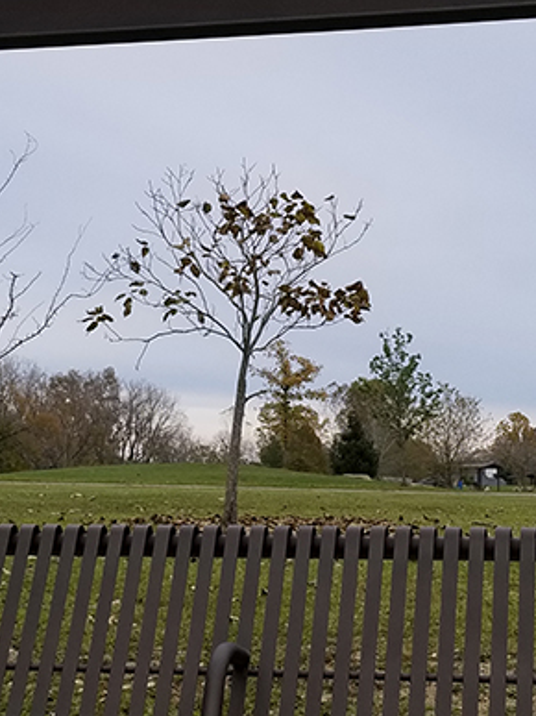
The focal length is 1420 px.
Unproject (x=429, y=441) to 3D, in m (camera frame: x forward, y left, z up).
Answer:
(10.86, -1.23, -0.64)

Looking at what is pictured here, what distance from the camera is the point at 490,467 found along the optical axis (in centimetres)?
1100

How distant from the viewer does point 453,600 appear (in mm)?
3299

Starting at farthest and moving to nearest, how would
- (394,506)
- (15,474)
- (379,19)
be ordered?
(15,474)
(394,506)
(379,19)

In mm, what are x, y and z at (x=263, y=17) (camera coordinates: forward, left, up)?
(3366, 11, 806)

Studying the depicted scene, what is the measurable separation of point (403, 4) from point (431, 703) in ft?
12.5

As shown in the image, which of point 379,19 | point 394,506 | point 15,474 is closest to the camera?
point 379,19

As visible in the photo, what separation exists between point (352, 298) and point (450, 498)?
184 cm

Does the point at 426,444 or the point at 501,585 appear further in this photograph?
the point at 426,444

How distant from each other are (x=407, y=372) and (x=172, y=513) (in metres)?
2.03

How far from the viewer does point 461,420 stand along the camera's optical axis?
10338mm

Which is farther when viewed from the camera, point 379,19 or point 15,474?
point 15,474

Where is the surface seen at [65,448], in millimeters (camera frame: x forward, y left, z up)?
(11185, 1601, -717)

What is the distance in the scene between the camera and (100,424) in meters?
11.0

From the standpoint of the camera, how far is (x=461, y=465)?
10957 millimetres

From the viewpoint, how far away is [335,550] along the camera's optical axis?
3428 millimetres

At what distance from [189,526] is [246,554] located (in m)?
0.17

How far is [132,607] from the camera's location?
3.45 metres

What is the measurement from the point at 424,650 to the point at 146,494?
24.4 ft

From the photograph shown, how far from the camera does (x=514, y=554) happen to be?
3.42 m

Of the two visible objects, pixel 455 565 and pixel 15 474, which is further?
pixel 15 474

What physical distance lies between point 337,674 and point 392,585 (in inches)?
9.7

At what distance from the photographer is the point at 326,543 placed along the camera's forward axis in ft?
11.3
